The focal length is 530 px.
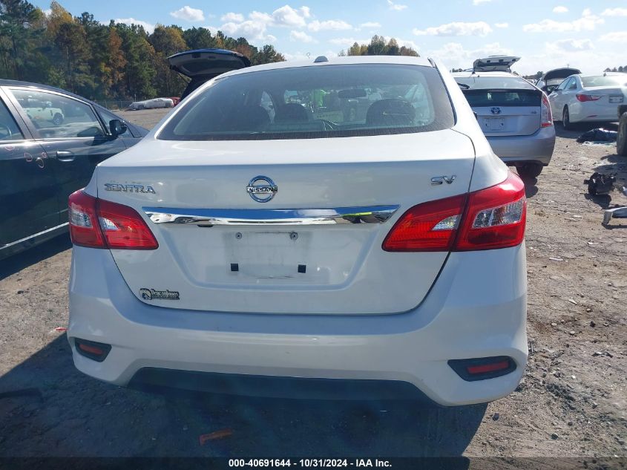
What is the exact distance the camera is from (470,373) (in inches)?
77.6

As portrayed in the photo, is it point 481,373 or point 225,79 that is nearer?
point 481,373

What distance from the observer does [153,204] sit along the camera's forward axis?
202 centimetres

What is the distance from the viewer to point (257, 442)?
248 centimetres

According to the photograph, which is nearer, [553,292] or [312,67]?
[312,67]

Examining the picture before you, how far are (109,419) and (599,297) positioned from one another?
3.45 m

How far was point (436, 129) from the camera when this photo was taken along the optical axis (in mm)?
2279

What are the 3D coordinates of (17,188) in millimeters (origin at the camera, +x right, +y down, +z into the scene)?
(-2450, -381, 4363)

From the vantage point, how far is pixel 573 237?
5371 mm

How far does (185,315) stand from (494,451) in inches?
59.4

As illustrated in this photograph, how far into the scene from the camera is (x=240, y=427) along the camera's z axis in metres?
2.61

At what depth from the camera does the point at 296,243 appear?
1.95 metres

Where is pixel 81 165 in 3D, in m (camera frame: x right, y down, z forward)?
(-2.25, -0.67, 5.10)

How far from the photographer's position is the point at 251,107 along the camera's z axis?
2.73 m

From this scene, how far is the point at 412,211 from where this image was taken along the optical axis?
6.15 ft

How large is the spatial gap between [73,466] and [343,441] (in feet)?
3.99

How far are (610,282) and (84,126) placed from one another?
5.07m

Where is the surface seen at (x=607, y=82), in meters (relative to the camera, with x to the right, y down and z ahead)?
(7.89, -4.11, 14.16)

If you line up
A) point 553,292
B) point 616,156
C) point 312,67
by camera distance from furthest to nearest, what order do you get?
point 616,156, point 553,292, point 312,67

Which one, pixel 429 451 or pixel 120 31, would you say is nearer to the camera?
pixel 429 451

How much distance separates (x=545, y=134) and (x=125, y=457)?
684 centimetres

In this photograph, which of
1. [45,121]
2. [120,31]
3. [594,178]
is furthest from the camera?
[120,31]

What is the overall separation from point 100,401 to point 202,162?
62.0 inches
